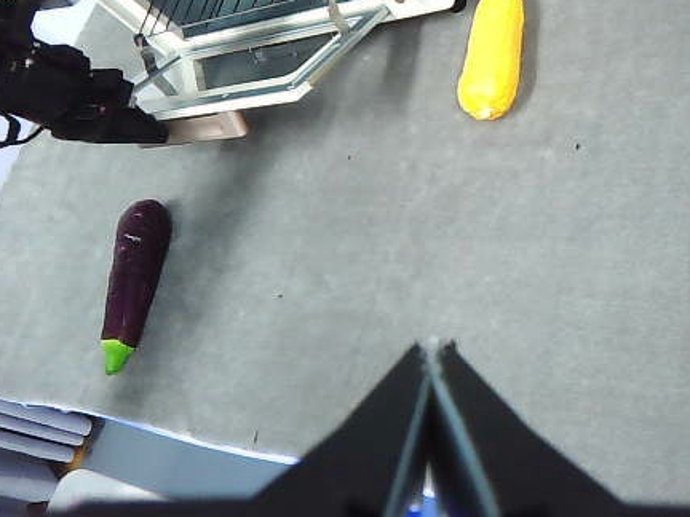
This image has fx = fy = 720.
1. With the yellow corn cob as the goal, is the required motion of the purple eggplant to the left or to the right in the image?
Right.
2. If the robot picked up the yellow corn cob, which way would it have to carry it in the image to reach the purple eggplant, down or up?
Down.
